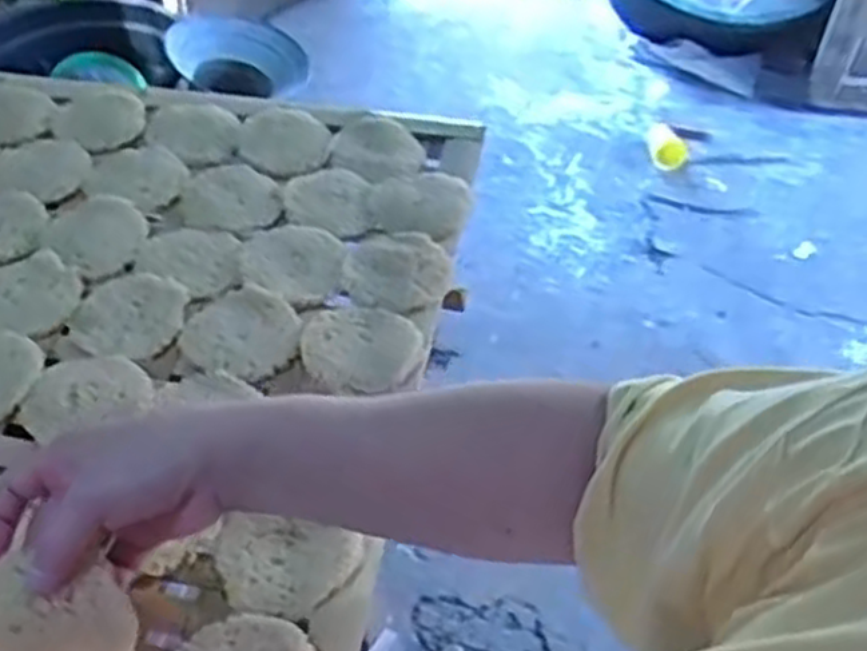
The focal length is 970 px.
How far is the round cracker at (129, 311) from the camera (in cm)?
65.7
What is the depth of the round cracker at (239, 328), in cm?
64.6
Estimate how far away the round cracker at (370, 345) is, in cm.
64.2
